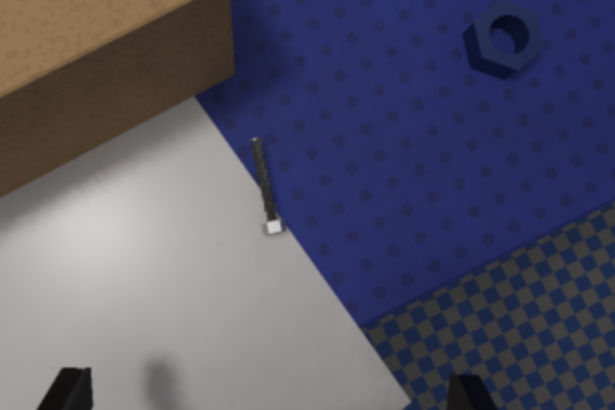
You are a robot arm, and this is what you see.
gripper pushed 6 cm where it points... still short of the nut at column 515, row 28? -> Yep.
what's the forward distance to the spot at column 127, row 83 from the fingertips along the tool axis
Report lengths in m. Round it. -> 0.04 m along the approach axis.
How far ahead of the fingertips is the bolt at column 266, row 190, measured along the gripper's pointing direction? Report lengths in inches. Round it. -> Looks like 3 in.
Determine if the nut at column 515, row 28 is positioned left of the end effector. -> Nope.
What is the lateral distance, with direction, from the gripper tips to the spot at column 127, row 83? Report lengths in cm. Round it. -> I'd say 5 cm to the left.
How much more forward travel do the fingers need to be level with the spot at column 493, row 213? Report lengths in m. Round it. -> About 0.08 m along the axis.
